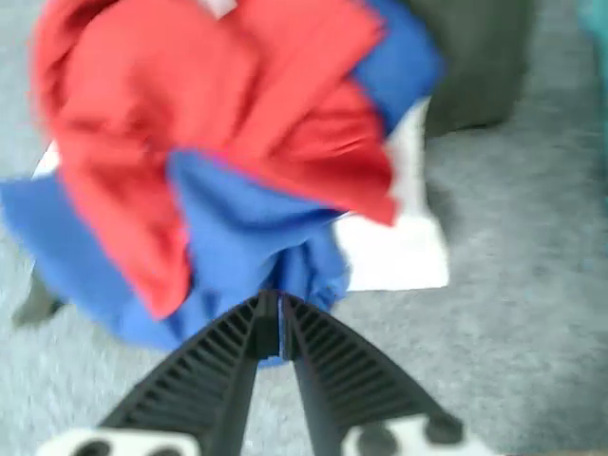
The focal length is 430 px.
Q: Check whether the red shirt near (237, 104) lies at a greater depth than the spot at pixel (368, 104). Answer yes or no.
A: No
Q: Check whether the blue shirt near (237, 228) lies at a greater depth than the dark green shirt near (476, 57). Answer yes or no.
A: No
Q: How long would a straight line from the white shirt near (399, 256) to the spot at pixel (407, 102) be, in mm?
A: Around 76 mm
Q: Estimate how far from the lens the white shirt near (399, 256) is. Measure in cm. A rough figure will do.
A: Around 21 cm
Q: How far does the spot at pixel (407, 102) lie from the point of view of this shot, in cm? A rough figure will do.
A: Around 21 cm
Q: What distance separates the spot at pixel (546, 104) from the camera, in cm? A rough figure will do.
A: Around 23 cm
